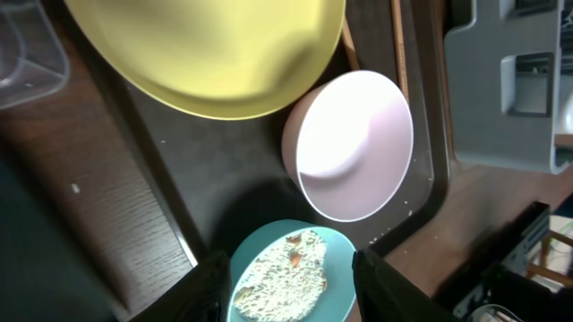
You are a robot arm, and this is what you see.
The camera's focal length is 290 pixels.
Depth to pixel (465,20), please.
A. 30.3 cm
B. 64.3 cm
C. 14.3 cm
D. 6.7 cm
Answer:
A.
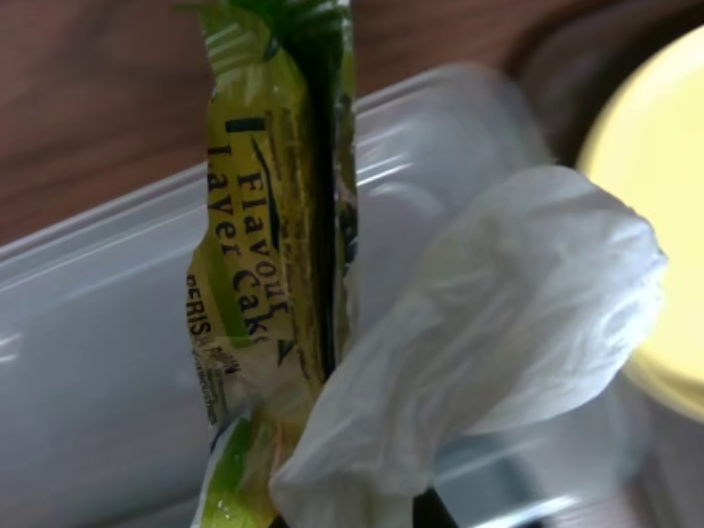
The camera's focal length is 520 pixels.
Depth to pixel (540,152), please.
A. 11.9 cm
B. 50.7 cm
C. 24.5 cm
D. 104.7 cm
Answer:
C.
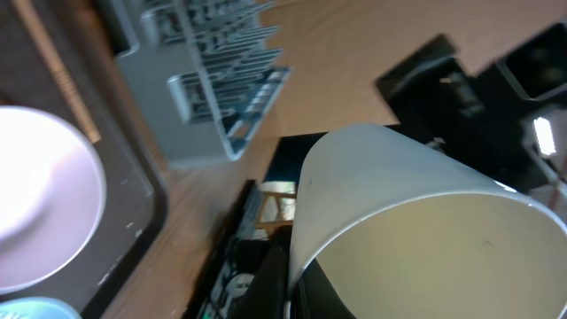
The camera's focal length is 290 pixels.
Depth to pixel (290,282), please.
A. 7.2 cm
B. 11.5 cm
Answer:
A.
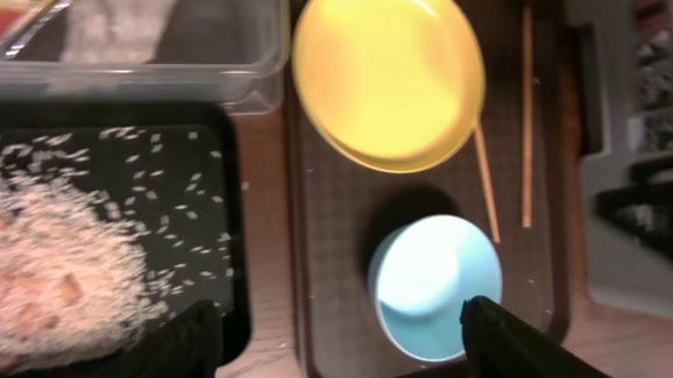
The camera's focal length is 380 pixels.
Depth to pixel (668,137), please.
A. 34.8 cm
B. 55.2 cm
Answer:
A.
